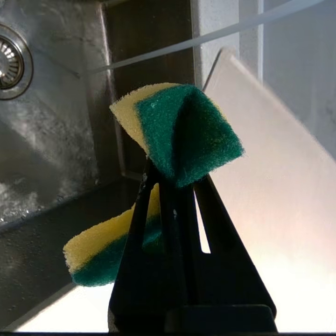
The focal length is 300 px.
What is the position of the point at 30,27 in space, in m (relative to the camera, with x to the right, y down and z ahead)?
(-0.236, -0.241, 0.511)

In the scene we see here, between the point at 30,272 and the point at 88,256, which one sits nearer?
the point at 88,256

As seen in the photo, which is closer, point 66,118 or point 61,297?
point 61,297

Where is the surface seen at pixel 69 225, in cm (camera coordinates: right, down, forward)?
(-16.7, 9.7, 50.6)

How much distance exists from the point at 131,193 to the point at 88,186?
0.092 metres

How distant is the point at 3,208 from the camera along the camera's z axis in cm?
49.1

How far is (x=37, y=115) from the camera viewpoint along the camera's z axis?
533 millimetres

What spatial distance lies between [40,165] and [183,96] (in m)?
0.491

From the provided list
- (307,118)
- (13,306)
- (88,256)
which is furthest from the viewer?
(307,118)

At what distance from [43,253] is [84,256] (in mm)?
355

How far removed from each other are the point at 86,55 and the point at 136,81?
4.46 inches

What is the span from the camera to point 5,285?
1.205 feet

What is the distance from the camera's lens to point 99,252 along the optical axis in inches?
4.73

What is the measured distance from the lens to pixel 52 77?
21.74 inches

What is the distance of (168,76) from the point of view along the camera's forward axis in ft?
1.896

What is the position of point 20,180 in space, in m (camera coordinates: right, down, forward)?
(-0.255, 0.021, 0.514)

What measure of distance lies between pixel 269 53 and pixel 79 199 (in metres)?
0.483

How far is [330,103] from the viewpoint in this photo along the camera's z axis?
0.611 meters

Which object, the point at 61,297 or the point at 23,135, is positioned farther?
the point at 23,135

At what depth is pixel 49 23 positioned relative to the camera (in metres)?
0.538

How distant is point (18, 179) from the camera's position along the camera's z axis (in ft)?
1.676

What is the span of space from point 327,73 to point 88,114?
0.468 metres

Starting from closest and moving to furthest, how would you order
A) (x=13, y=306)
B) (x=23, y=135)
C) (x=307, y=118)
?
(x=13, y=306) < (x=23, y=135) < (x=307, y=118)
